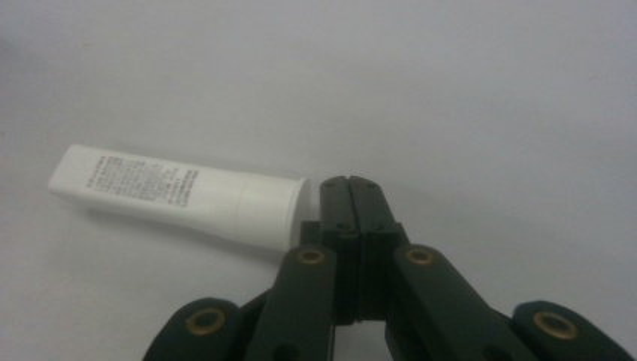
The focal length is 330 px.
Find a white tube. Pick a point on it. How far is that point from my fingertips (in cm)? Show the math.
Where the fingertips would meet: pixel (343, 199), depth: about 11.2 cm
White tube: pixel (247, 206), depth: about 10.1 cm
Ahead = object depth - fingertip depth = 10.1 - 11.2 = -1.1 cm
Right of the fingertips: about -3.1 cm
Down from the fingertips: about 0.2 cm
Distance = sqrt(ahead^2 + right^2 + down^2) = sqrt((-1.1)^2 + (-3.1)^2 + 0.2^2) = 3.3 cm
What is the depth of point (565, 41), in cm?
15.3
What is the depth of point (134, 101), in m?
0.149
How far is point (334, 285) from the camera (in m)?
0.061
